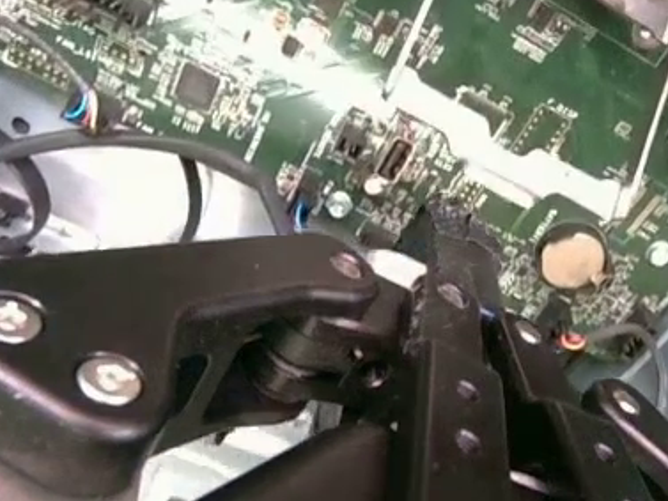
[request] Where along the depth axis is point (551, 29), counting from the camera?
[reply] 184 mm
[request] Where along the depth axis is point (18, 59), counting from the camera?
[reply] 210 mm
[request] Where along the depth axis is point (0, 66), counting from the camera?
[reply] 213 mm
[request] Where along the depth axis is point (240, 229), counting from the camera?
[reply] 246 mm
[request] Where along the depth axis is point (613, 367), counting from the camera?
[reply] 237 mm
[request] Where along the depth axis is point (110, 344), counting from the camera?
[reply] 75 mm
